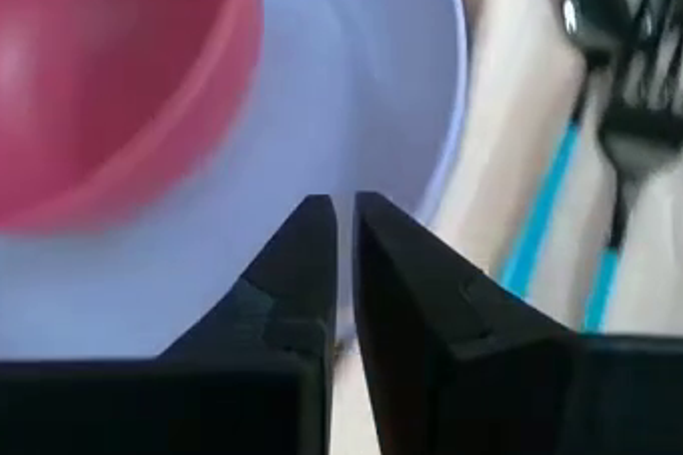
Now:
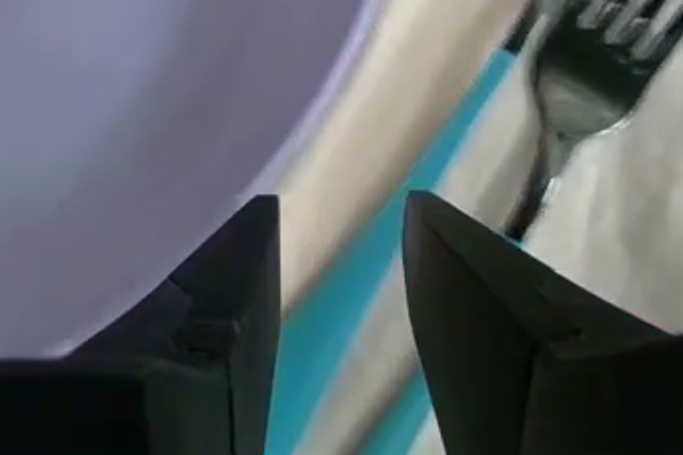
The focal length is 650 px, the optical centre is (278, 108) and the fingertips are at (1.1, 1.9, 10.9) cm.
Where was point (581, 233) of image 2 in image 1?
[670, 242]
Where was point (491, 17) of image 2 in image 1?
[557, 107]
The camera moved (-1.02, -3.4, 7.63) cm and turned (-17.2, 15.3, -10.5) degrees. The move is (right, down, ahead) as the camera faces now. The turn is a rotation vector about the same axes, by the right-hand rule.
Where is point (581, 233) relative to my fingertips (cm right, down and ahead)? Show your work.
In image 1: (670, 242)
Lens distortion: small
Without the rotation = (670, 242) rotated by (17.2, -15.3, 10.5) degrees = (446, 87)
Disparity in y = 87 - 233 = -146 px
Pixels from centre = 87 - 108 = -21 px
Depth = (focal length × move down - pixels from centre × move ahead) / disparity = (650 × (-3.4) - (-21) × 7.63) / (-146) = (-2210 - (-160.23)) / (-146) = -2049.77 / (-146) = 14.0 cm
Right of the camera = (x - centre x) × depth / focal length = (581 - 278) × 14.0 / 650 = 6.5 cm
Down from the camera = (y - centre y) × depth / focal length = (233 - 108) × 14.0 / 650 = 2.7 cm
Offset = (right, down, depth) - fingertips = (6.5, 2.7, 14.0) - (1.1, 1.9, 10.9) = (5.4, 0.8, 3.1) cm
If I closed now, would that point be between the fingertips? no
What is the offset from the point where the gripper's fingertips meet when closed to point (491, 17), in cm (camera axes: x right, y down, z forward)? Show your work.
In image 1: (557, 107)
Lens distortion: small
Without the rotation = (557, 107) rotated by (17.2, -15.3, 10.5) degrees = (388, -52)
Disparity in x = 388 - 491 = -103 px
Pixels from centre = 388 - 278 = 110 px
Depth = (focal length × move right - pixels from centre × move ahead) / disparity = (650 × (-1.02) - 110 × 7.63) / (-103) = (-663 - 839.3) / (-103) = -1502.3 / (-103) = 14.6 cm
Right of the camera = (x - centre x) × depth / focal length = (491 - 278) × 14.6 / 650 = 4.8 cm
Down from the camera = (y - centre y) × depth / focal length = (17 - 108) × 14.6 / 650 = -2.0 cm
Offset = (right, down, depth) - fingertips = (4.8, -2.0, 14.6) - (1.1, 1.9, 10.9) = (3.7, -3.9, 3.7) cm
If I closed now, would that point be between the fingertips? no
